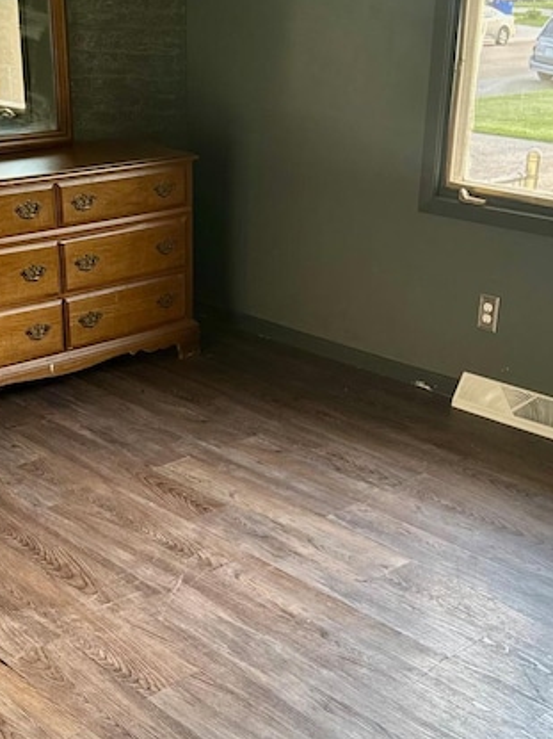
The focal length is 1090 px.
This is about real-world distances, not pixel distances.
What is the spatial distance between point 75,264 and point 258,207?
3.01 feet

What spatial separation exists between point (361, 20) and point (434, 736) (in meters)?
2.60

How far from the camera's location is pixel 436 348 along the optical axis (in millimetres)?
3938

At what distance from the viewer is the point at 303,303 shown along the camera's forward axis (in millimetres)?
4361

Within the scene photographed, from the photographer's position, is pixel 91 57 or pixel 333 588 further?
pixel 91 57

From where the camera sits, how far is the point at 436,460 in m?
3.43

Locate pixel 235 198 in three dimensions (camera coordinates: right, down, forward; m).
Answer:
(-0.17, -0.70, 4.51)

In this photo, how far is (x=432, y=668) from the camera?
2411mm

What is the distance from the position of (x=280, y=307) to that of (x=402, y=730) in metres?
2.47

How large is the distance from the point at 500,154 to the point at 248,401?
1189mm

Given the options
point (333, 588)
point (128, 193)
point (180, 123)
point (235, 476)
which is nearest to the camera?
point (333, 588)

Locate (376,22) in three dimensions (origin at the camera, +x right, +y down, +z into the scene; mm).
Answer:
(343, -1201, 3860)

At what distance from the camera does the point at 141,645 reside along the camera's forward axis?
2463 mm

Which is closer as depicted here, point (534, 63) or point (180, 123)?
point (534, 63)

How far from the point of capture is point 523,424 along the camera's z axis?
3.68 meters

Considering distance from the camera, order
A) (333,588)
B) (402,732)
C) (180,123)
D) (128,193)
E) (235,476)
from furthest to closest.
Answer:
(180,123)
(128,193)
(235,476)
(333,588)
(402,732)

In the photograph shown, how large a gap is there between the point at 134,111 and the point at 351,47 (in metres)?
1.00

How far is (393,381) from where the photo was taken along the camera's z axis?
160 inches

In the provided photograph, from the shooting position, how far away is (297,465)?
338 cm

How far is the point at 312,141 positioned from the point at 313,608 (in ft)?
6.93

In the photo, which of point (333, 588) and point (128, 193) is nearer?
point (333, 588)

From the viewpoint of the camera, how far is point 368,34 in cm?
389

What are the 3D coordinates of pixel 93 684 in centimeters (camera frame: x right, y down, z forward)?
(-40, 68, 232)
